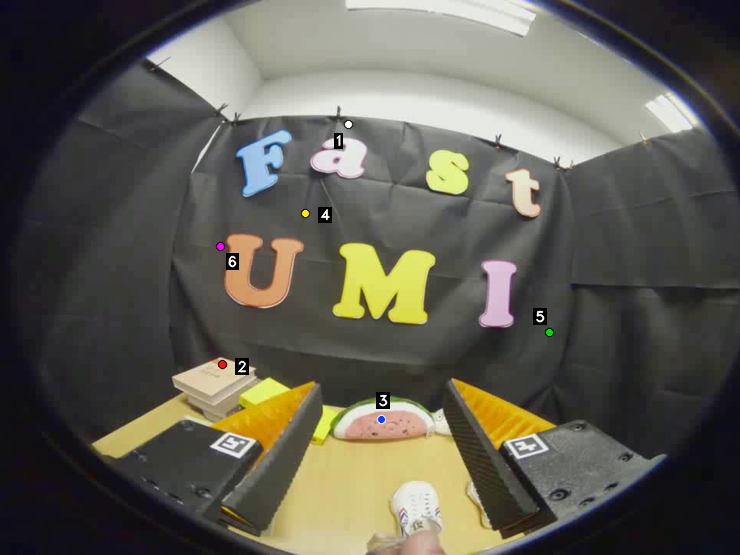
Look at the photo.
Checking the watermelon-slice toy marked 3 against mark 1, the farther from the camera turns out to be mark 1.
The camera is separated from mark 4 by 0.93 meters.
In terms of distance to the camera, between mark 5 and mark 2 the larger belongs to mark 5.
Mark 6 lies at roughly 0.89 meters from the camera.
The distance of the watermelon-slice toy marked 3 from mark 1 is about 1.34 meters.
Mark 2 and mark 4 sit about 0.70 meters from each other.
